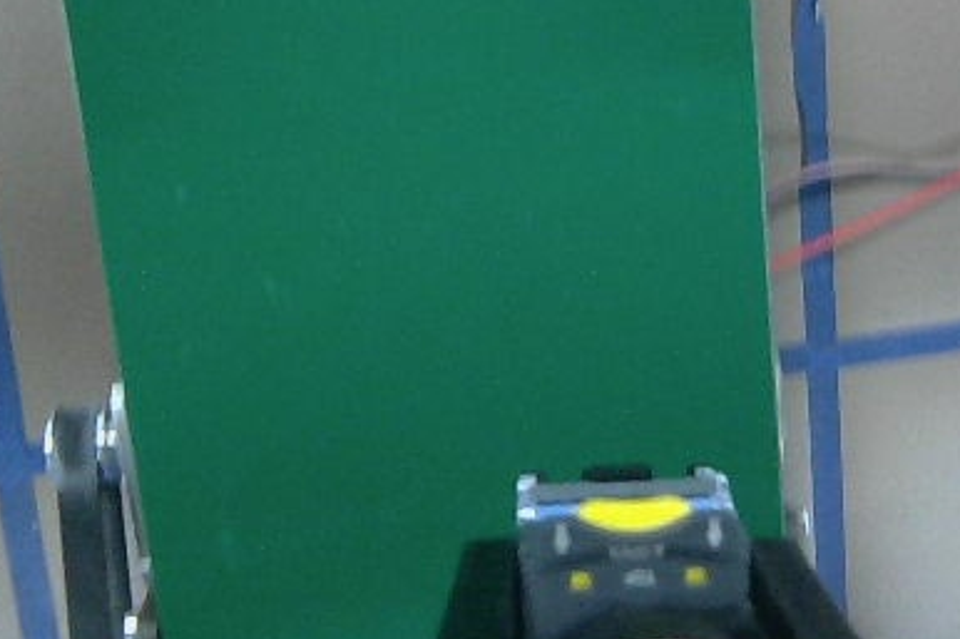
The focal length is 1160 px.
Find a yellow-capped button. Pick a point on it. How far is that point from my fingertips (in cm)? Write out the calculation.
Where the fingertips would meet: at (629, 608), depth ≈ 16.0 cm
Yellow-capped button: at (630, 515), depth ≈ 14.4 cm
Forward = object depth − fingertip depth = 14.4 − 16.0 = -1.6 cm
Right of the fingertips ≈ -0.1 cm
Down from the fingertips ≈ -1.7 cm
Straight-line distance = √(forward² + right² + down²) = √((-1.6)² + (-0.1)² + (-1.7)²) = 2.3 cm
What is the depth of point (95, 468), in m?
0.283
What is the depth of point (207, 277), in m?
0.256
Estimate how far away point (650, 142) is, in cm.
26.5
